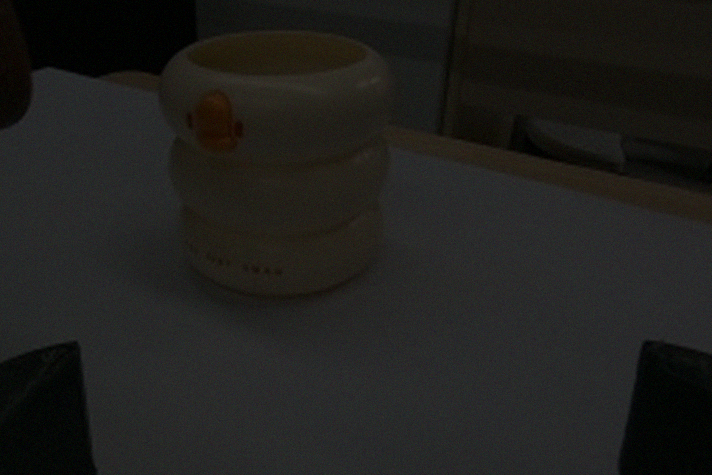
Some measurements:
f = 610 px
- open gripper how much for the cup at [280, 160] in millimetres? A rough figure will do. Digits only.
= 97
